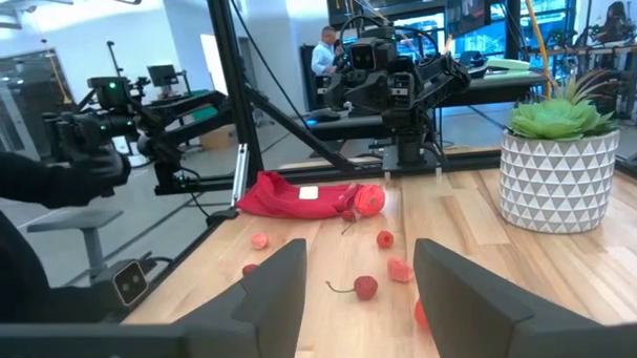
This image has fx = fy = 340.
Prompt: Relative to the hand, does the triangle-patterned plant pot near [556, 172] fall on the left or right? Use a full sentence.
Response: Relative to the gripper, the triangle-patterned plant pot near [556, 172] is on the right.

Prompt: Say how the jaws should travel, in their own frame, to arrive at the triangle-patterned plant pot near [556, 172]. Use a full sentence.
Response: In the end effector's own frame, reaching the triangle-patterned plant pot near [556, 172] takes a move of 26.4 cm right, 6.9 cm down and 30.2 cm forward.

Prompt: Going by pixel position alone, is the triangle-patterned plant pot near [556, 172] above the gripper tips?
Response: Yes.

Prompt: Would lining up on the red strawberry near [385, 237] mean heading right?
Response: Yes.

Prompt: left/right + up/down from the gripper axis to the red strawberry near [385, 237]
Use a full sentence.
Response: To line the gripper up with the red strawberry near [385, 237] in its own frame, it should move 6.2 cm right and 17.3 cm down.

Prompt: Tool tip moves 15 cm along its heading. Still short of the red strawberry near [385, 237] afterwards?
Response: Yes.

